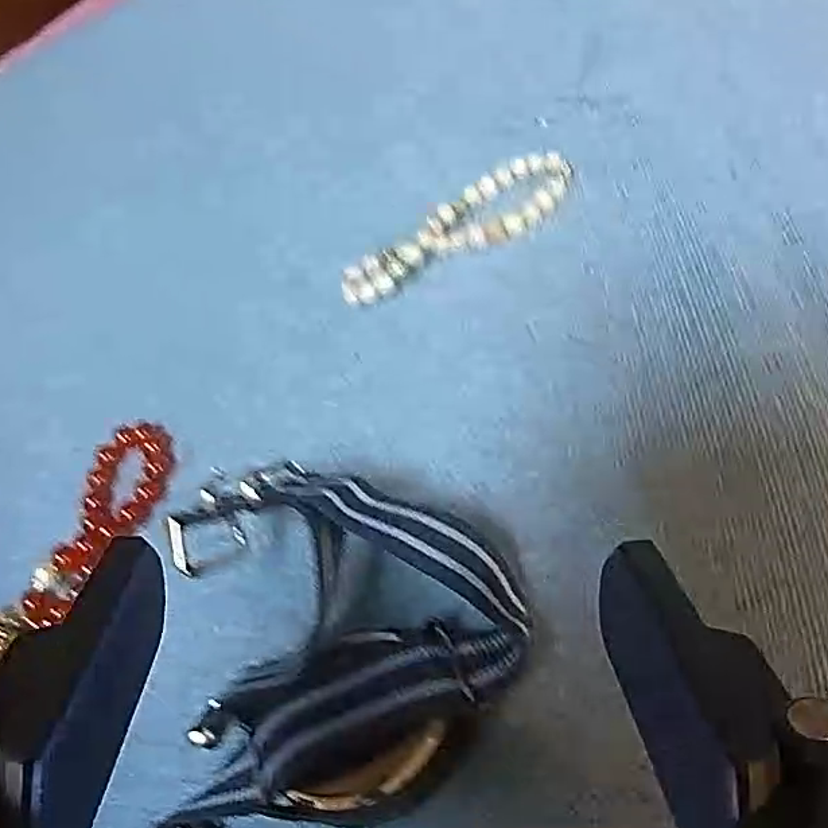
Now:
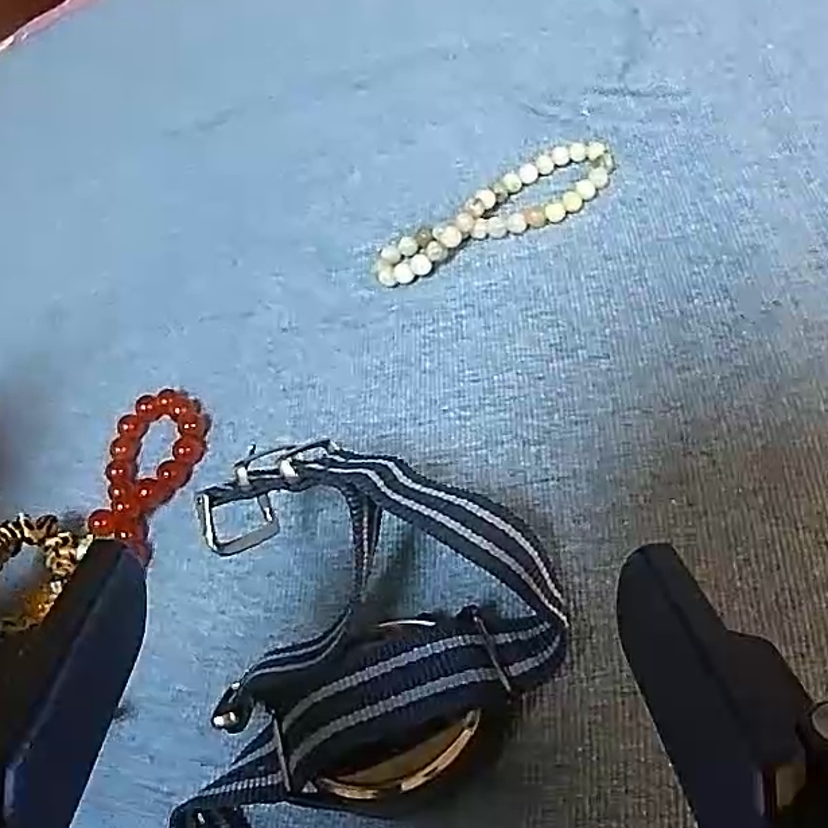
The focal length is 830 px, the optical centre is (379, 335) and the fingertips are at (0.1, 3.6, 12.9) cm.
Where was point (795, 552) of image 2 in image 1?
[756, 550]
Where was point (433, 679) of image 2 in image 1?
[399, 690]
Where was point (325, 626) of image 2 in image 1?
[293, 643]
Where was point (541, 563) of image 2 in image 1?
[501, 574]
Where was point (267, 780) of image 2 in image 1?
[243, 794]
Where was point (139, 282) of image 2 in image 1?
[113, 316]
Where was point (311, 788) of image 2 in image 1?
[285, 800]
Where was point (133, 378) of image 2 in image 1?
[111, 410]
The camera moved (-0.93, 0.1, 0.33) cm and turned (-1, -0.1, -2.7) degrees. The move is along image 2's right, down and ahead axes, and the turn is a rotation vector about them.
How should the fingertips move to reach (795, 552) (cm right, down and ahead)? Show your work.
Same point in image 1: (756, 550)
Lens distortion: too large to triangulate
Depth by eye ≈ 13.9 cm
Right of the camera ≈ 7.9 cm
Down from the camera ≈ 4.1 cm
Offset = (right, down, depth) - fingertips = (7.9, 4.1, 13.9) - (0.1, 3.6, 12.9) = (7.8, 0.5, 1.0) cm
Is that point where the fingertips would close? no
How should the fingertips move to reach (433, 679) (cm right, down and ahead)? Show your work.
Same point in image 1: (399, 690)
Lens distortion: too large to triangulate
Depth by eye ≈ 13.7 cm
Right of the camera ≈ 0.9 cm
Down from the camera ≈ 6.1 cm
Offset = (right, down, depth) - fingertips = (0.9, 6.1, 13.7) - (0.1, 3.6, 12.9) = (0.8, 2.5, 0.8) cm
Is that point where the fingertips would close? no
